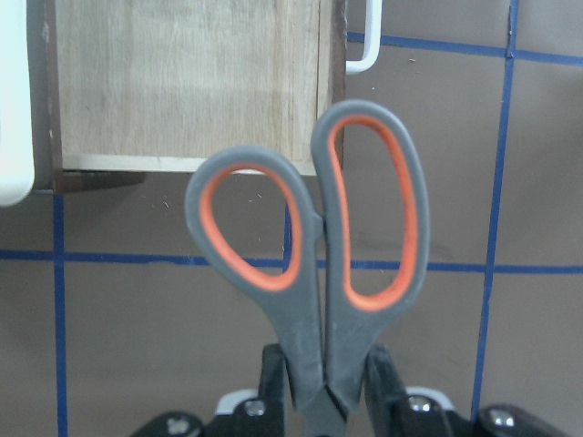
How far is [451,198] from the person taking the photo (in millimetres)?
480

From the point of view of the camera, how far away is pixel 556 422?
1.746 ft

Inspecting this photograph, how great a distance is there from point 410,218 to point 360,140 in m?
0.322

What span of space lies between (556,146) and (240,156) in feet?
1.556

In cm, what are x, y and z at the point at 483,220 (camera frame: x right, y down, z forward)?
(22.0, 0.1, 48.8)

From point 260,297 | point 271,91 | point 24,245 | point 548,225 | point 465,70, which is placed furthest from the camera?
point 548,225

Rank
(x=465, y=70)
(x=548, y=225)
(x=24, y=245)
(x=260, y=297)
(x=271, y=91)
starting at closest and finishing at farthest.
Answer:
(x=260, y=297) < (x=271, y=91) < (x=24, y=245) < (x=465, y=70) < (x=548, y=225)

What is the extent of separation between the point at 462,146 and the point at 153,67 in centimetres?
33.7

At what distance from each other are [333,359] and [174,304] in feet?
1.131

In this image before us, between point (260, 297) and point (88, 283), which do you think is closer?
point (260, 297)

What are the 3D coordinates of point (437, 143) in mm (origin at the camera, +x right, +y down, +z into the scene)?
(161, -86, 471)

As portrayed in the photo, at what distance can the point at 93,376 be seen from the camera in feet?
1.502

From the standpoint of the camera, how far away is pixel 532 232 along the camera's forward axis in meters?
0.497

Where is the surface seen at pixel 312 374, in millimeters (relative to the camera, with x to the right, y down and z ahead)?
(7, 54, 148)

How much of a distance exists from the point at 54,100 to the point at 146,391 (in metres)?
0.351

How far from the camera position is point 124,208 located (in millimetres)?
441

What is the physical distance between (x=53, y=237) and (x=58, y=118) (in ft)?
0.810

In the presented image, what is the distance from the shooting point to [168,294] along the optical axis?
1.499 feet

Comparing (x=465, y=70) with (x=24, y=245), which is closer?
(x=24, y=245)

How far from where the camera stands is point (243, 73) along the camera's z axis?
32.0cm

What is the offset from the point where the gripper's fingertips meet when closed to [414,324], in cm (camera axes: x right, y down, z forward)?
(12.9, 6.4, 33.3)

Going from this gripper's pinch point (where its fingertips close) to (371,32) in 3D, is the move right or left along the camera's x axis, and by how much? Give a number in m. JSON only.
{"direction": "right", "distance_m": 0.044}

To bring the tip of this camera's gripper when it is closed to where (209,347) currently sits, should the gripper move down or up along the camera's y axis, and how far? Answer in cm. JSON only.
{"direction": "down", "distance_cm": 8.3}

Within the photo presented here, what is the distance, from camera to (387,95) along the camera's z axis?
0.458m

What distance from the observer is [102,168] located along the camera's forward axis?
0.266 meters

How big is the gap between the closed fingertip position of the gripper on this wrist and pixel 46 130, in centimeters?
18.8
